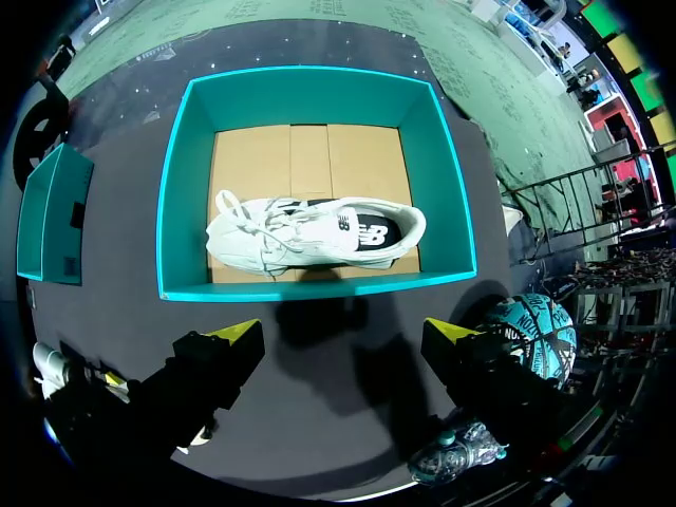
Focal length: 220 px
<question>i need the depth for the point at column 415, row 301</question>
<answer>0.370 meters</answer>
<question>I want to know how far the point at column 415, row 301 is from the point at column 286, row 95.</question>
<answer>0.403 meters</answer>
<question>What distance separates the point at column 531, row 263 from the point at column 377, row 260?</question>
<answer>1.997 meters</answer>
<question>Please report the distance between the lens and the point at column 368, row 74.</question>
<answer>0.256 meters</answer>
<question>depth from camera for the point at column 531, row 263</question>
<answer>1.429 meters</answer>
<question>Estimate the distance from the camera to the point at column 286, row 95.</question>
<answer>0.285 meters</answer>
